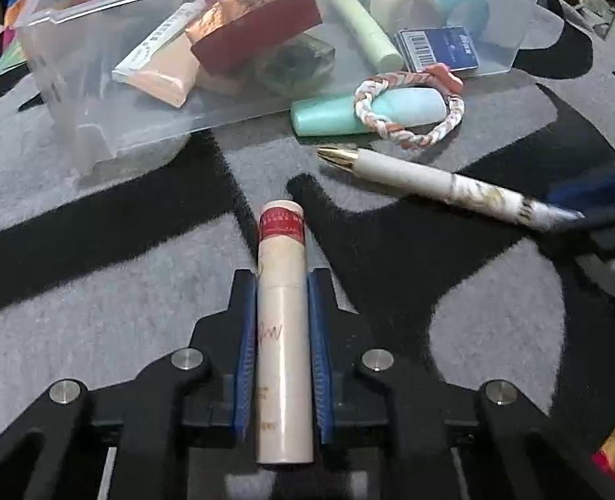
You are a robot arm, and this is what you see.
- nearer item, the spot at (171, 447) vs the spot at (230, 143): spot at (171, 447)
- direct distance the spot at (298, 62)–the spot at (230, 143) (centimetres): 4.6
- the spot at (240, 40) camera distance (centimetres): 13.7
